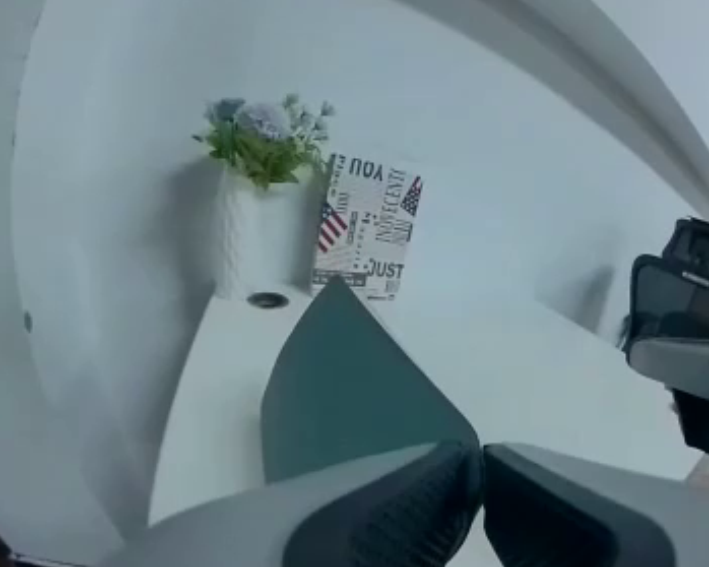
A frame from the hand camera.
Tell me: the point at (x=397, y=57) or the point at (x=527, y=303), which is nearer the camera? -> The point at (x=397, y=57), it seems.
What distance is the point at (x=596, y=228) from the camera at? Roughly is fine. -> It's 770 mm away.
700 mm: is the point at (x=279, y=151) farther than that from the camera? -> no
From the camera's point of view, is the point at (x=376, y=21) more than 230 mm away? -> yes
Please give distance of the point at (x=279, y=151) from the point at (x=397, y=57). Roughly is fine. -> About 311 mm apart.
